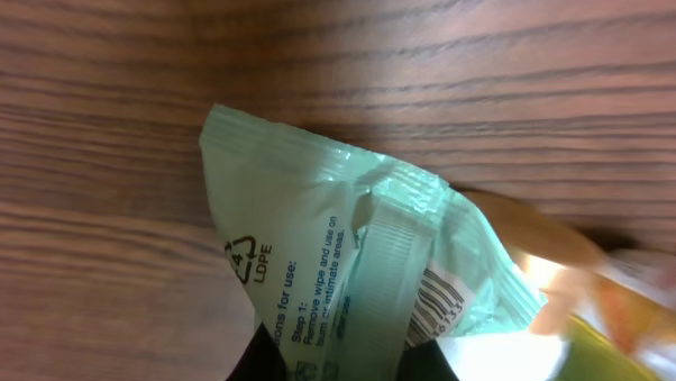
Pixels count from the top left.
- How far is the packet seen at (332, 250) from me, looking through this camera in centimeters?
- Roughly 7.2cm.
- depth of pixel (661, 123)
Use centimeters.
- Roughly 13.2cm.
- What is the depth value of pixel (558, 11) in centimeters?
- Roughly 11.9cm.
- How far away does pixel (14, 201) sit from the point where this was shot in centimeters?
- Roughly 14.4cm.
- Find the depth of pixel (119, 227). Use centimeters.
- Roughly 14.8cm.
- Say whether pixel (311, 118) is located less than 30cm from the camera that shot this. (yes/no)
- Yes.
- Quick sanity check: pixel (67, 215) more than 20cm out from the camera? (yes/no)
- No.
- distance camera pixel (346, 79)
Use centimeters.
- Roughly 12.7cm.
